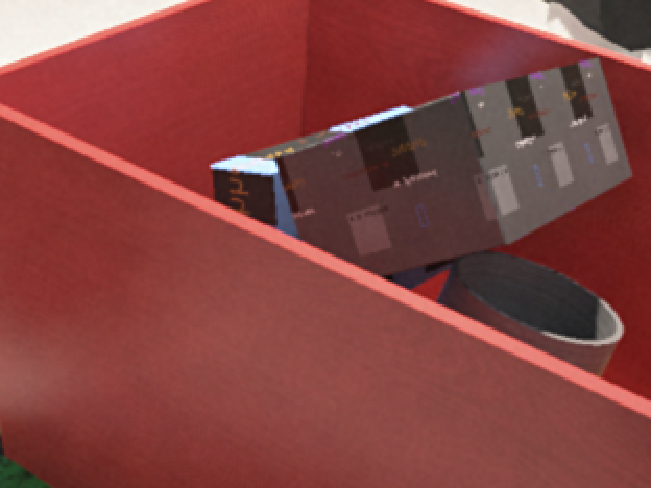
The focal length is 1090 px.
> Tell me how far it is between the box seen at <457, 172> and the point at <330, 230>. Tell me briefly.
The box seen at <457, 172> and the point at <330, 230> are 6.7 cm apart.
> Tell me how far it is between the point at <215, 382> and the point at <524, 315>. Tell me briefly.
The point at <215, 382> and the point at <524, 315> are 17.0 cm apart.
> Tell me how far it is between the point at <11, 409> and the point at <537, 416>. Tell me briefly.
The point at <11, 409> and the point at <537, 416> are 32.9 cm apart.
